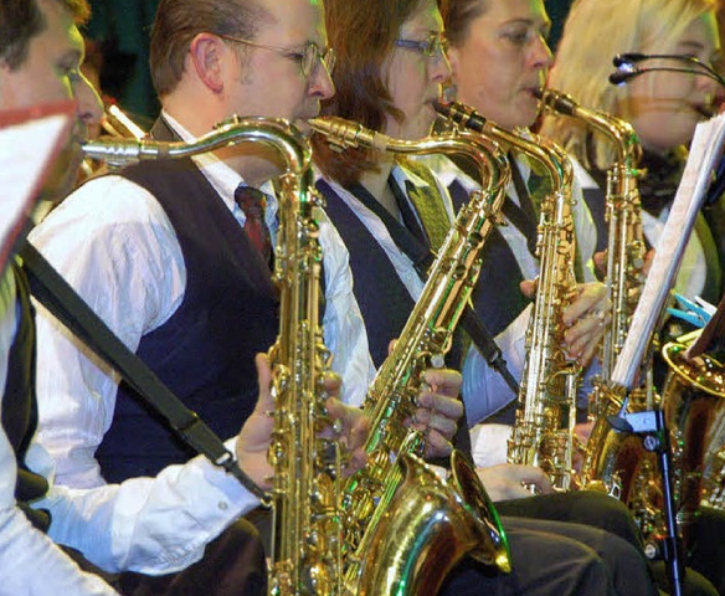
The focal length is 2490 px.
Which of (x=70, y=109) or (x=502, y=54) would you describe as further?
(x=502, y=54)

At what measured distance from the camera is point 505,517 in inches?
246

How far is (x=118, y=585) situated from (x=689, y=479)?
3.52m

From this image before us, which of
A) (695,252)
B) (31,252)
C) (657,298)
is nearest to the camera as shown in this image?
(31,252)

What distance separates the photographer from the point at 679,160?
10.3m

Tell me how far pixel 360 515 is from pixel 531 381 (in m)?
1.86

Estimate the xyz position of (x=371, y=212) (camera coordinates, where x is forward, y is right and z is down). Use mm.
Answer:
(7570, 28, -259)

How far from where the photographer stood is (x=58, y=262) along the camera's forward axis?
542cm

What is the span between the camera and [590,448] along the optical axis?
26.0ft

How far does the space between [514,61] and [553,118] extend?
1.05 meters

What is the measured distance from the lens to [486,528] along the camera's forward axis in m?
5.45

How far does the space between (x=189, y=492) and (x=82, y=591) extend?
73 centimetres

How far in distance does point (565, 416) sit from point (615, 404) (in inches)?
11.4

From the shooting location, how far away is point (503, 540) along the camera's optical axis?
548 centimetres

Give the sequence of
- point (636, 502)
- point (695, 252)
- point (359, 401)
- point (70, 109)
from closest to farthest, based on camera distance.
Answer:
1. point (70, 109)
2. point (359, 401)
3. point (636, 502)
4. point (695, 252)

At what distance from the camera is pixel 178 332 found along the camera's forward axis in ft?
18.8

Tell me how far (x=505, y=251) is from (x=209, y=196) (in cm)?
273

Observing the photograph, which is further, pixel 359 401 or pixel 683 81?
pixel 683 81

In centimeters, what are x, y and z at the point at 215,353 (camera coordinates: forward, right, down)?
(577, -34, 13)

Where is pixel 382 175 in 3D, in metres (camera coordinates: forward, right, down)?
(7.84, 0.06, -0.39)

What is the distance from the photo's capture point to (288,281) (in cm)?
537

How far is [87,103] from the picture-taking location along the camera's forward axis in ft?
17.8

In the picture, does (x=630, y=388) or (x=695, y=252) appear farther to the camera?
(x=695, y=252)
